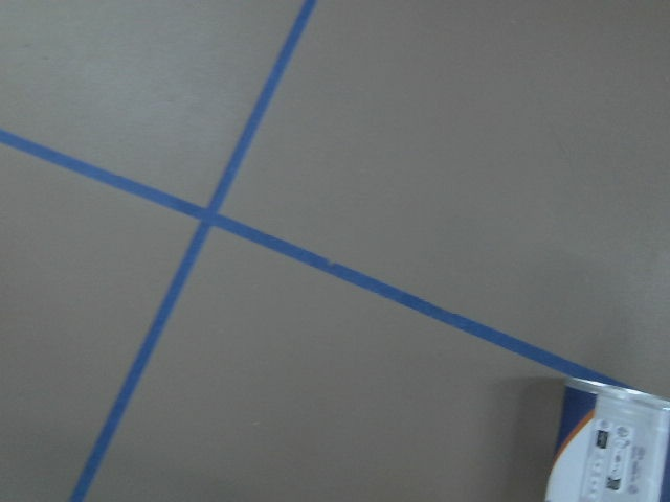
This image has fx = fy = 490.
Q1. Please report the distance between the lens and the spot at pixel x=121, y=116.
A1. 37.9 cm.

Q2. What is the direct line distance between the spot at pixel x=654, y=374 and the spot at pixel x=353, y=206?
A2. 24.2 cm.

Q3. Looking at this photo, what's the depth of the spot at pixel x=130, y=446?
A3. 34.7 cm.

Q4. Estimate how far from the lens the spot at pixel x=353, y=206 is.
A4. 36.3 cm.

Q5. how far away is the spot at pixel x=123, y=453 from the camera in this shot
A5. 34.6 cm.

